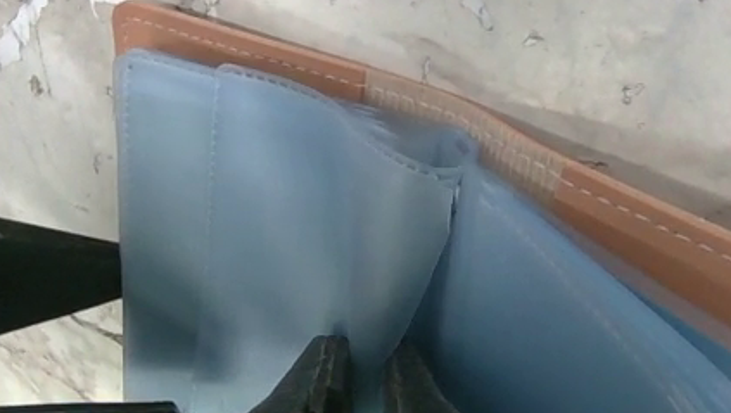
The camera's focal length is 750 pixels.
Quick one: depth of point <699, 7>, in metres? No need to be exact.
0.10
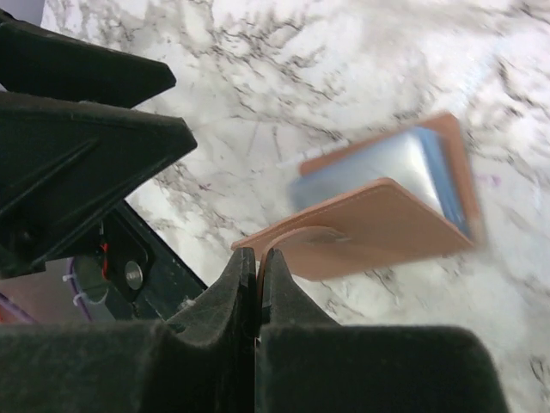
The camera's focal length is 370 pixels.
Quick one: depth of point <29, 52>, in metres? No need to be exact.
0.18
